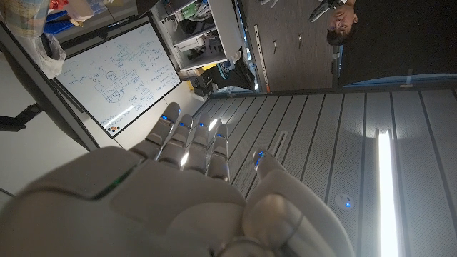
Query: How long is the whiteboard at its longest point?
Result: 1.11 m.
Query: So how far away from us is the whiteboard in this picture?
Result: 1.71 m.
